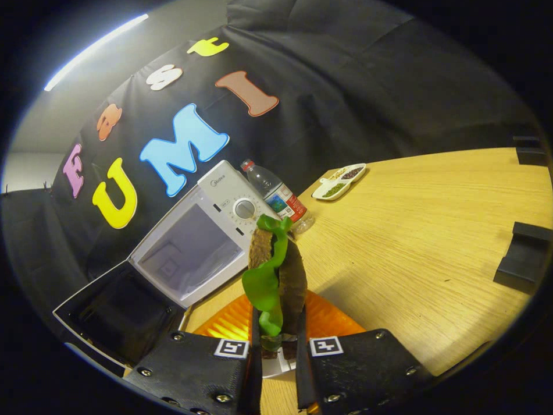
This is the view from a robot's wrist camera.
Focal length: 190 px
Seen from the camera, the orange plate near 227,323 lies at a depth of 0.08 m.
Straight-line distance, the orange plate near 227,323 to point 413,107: 0.71 m.
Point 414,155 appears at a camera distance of 0.55 m.
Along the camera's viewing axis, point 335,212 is 0.41 m out.
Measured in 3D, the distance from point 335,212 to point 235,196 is 0.22 m.
